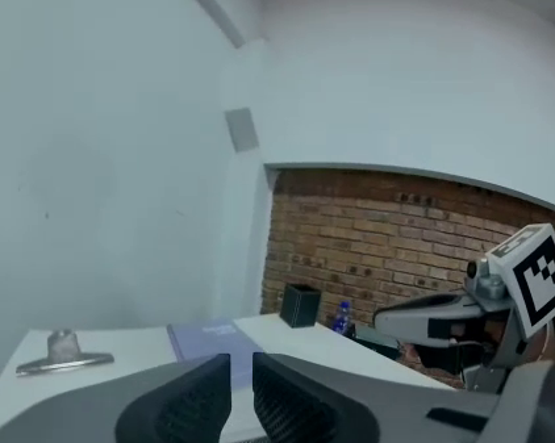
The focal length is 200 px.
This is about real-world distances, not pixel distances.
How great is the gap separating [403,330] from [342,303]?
1.040 m

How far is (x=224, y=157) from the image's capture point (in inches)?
44.92

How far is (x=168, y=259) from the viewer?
2.543ft

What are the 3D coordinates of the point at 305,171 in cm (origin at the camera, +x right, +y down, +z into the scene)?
(19.3, -34.0, 137.2)

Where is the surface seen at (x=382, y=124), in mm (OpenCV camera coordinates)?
(604, -567, 1086)

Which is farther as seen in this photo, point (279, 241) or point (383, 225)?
point (279, 241)

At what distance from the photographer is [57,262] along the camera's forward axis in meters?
0.352

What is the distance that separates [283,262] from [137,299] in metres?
0.939

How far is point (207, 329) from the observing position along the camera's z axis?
18.08 inches

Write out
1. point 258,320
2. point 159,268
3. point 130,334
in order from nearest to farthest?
point 130,334 < point 258,320 < point 159,268

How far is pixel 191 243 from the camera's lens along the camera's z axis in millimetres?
914

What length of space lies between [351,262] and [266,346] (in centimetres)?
90.7

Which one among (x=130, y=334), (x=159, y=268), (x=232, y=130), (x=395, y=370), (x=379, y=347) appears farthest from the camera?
(x=232, y=130)

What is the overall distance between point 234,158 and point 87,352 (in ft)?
3.981

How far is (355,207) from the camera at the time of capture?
125.2 centimetres

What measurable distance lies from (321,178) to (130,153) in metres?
1.091

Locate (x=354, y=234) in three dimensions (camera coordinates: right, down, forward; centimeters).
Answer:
(48.1, 7.3, 123.3)

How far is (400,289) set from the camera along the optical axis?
1105mm

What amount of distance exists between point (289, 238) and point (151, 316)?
37.71 inches

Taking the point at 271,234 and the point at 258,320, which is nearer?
the point at 258,320

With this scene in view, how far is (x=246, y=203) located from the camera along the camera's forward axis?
118.9 centimetres

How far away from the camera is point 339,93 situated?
1.167m

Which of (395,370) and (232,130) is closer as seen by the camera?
(395,370)
